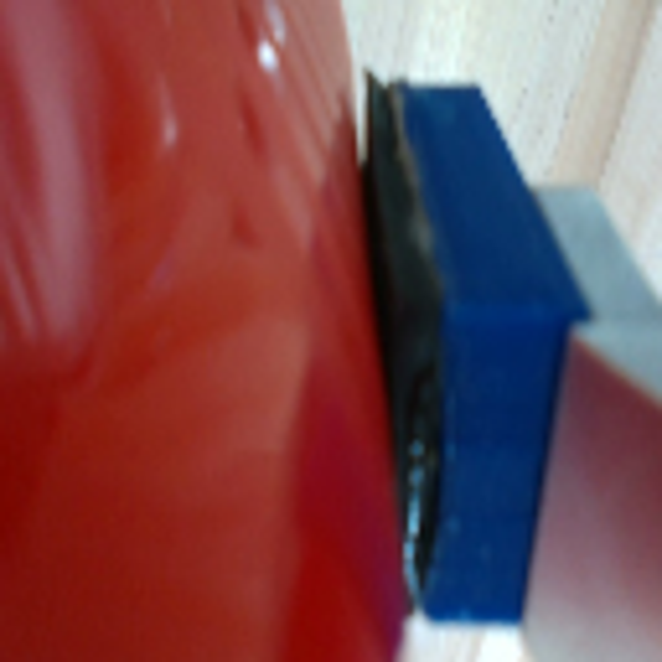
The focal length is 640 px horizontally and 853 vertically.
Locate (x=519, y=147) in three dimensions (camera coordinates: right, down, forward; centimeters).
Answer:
(11.2, -8.1, 38.3)

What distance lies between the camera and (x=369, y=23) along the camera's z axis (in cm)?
35.1

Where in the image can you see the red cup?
(183,338)

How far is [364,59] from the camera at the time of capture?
14.10 inches

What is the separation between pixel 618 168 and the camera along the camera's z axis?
39.2 cm

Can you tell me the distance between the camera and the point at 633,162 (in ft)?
1.28

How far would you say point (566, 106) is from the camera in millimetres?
375

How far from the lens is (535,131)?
1.247 feet

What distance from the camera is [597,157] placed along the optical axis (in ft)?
1.27

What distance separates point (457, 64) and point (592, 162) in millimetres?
98

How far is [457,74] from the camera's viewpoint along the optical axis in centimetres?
36.5

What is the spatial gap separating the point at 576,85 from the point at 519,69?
0.04m

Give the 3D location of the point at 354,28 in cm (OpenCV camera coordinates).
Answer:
(1.2, -12.3, 35.1)
